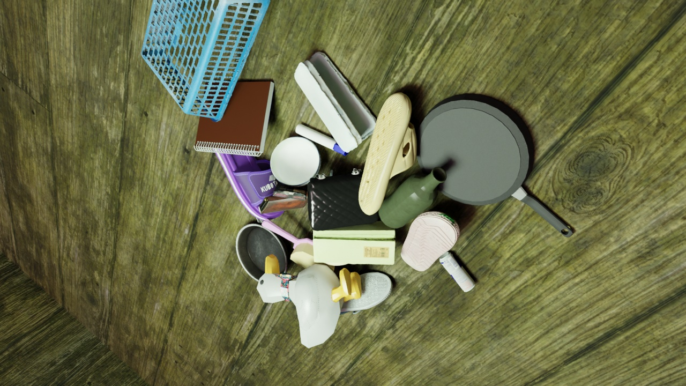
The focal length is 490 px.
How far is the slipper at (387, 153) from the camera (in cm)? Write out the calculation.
Edge pixels: (401, 92), (370, 215)
Physical span across the line of sight ≈ 25.6 cm
Span in pixels = √((401 - 370)² + (215 - 92)²) = 127 px
Distance = focal length × physical span / span in pixels = 490 × 25.6 / 127 = 98.8 cm
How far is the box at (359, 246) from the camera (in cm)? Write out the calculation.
Edge pixels: (312, 244), (395, 243)
Physical span across the line of sight ≈ 19.0 cm
Span in pixels = √((395 - 312)² + (244 - 243)²) = 83 px
Distance = focal length × physical span / span in pixels = 490 × 19.0 / 83 = 112.2 cm
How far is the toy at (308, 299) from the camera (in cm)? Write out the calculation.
Edge pixels: (259, 278), (359, 297)
Physical span across the line of sight ≈ 25.5 cm
Span in pixels = √((359 - 259)² + (297 - 278)²) = 102 px
Distance = focal length × physical span / span in pixels = 490 × 25.5 / 102 = 122.5 cm
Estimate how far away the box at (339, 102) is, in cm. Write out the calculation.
Edge pixels: (304, 60), (361, 143)
Physical span across the line of sight ≈ 21.0 cm
Span in pixels = √((361 - 304)² + (143 - 60)²) = 101 px
Distance = focal length × physical span / span in pixels = 490 × 21.0 / 101 = 101.9 cm
